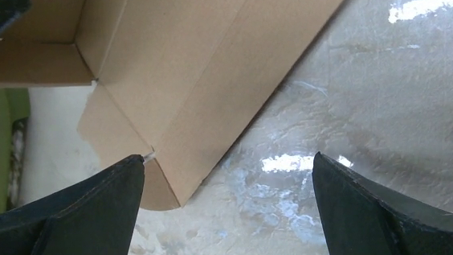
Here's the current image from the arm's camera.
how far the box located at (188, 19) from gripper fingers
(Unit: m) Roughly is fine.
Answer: Roughly 0.11 metres.
